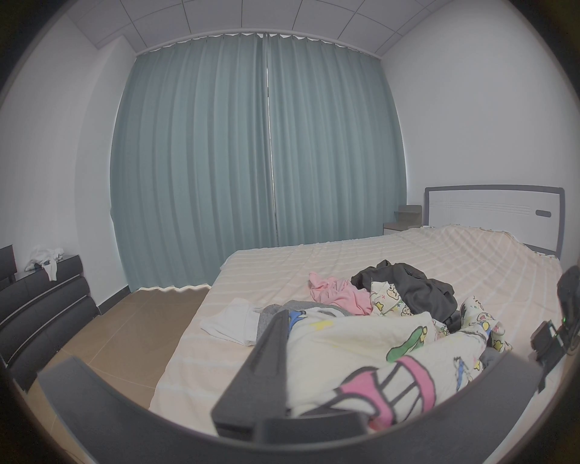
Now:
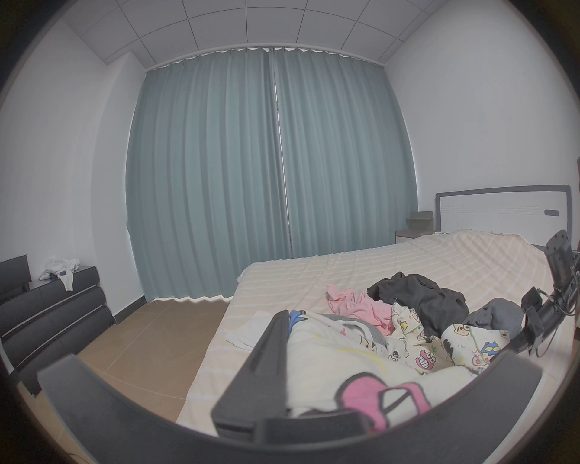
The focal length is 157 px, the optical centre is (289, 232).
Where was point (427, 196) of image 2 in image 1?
[416, 190]
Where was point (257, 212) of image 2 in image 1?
[243, 199]
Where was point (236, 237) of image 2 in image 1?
[221, 224]
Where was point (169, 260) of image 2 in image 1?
[153, 248]
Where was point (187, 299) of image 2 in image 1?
[171, 288]
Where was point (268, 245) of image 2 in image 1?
[253, 233]
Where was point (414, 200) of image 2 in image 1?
[403, 194]
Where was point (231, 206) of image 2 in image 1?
[216, 192]
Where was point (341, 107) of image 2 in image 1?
[333, 96]
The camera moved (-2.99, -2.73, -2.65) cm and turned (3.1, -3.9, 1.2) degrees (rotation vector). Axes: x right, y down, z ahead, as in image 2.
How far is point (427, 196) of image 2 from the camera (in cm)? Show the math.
In image 1: (416, 190)
Lens distortion: too large to triangulate
Depth by eye ≈ 145.5 cm
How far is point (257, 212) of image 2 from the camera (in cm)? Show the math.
In image 1: (243, 199)
Lens distortion: small
With the camera's turn undone = (243, 199) rotated by (-3.1, 3.9, -1.2) degrees = (254, 209)
Parallax in x = 254 - 257 = -3 px, too small to triangulate
Depth by eye ≈ 139.0 cm
